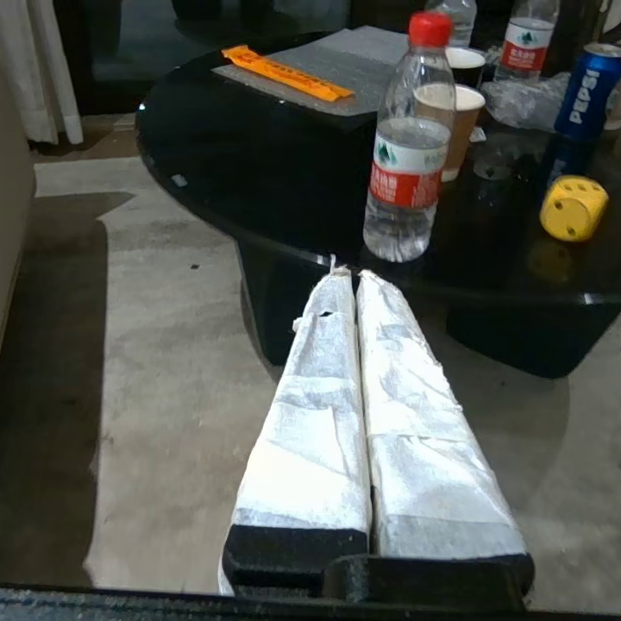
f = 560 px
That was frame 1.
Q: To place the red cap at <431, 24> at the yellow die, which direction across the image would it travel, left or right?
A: right
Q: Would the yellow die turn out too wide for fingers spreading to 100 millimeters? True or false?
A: false
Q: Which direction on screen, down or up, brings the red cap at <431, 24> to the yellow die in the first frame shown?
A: down
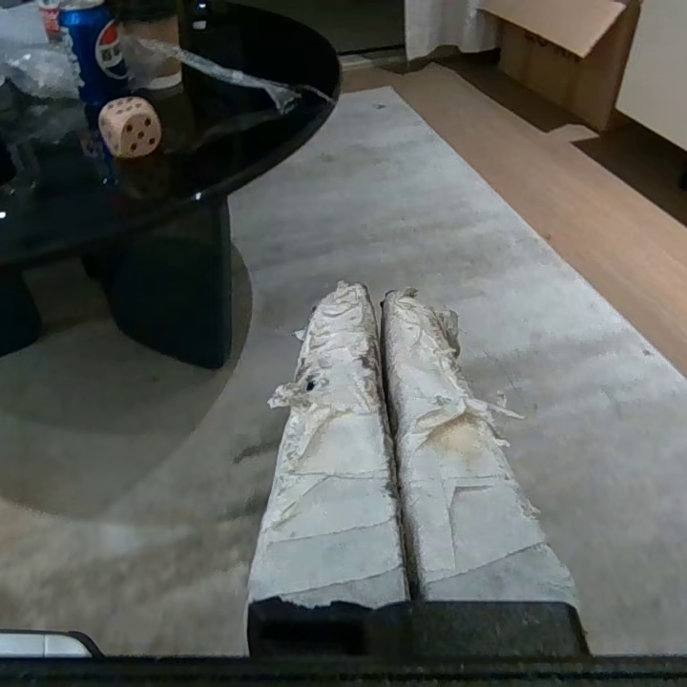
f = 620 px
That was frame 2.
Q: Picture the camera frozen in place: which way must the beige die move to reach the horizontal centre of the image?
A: right
